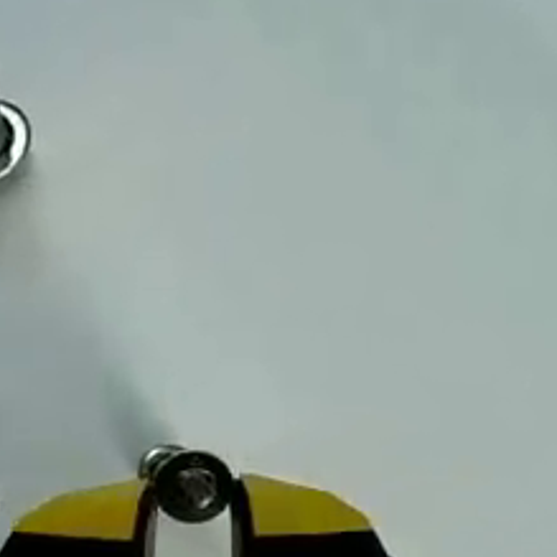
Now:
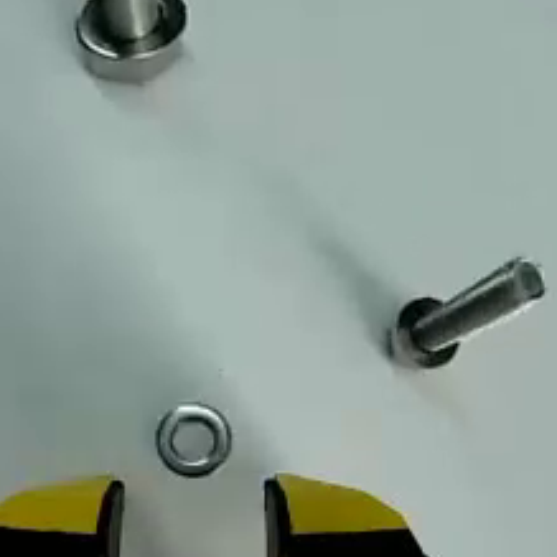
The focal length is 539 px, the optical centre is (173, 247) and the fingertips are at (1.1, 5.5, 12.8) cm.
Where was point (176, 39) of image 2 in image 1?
[17, 162]
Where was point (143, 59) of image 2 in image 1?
out of view
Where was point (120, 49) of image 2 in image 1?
out of view
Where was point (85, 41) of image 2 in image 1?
out of view
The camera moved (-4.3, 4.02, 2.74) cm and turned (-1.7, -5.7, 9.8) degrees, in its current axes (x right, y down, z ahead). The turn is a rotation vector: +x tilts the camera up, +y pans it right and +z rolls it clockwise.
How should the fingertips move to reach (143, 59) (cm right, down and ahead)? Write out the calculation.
In image 1: out of view, so can't triangulate
Depth ≈ 16.5 cm
Right of the camera ≈ -0.9 cm
Down from the camera ≈ -6.0 cm
From the fingertips = (right, down, depth) − fingertips = (-0.9, -6.0, 16.5) − (1.1, 5.5, 12.8) = (-2.0, -11.5, 3.7) cm
Would closing now pinch that exact spot? no
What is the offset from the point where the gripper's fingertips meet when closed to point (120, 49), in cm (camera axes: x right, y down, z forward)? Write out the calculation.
In image 1: out of view, so can't triangulate
Depth ≈ 16.4 cm
Right of the camera ≈ -1.7 cm
Down from the camera ≈ -6.3 cm
From the fingertips = (right, down, depth) − fingertips = (-1.7, -6.3, 16.4) − (1.1, 5.5, 12.8) = (-2.8, -11.8, 3.6) cm
Would closing now pinch that exact spot? no
